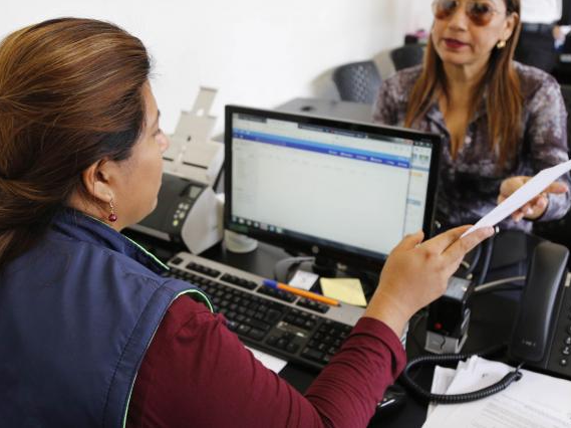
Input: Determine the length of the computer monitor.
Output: It's 0.39 m long.
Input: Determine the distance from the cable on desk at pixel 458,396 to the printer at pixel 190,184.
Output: Straight line: 0.77 m.
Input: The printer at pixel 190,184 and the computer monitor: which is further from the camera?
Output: It's the printer.
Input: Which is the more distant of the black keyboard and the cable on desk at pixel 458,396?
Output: The black keyboard, by depth.
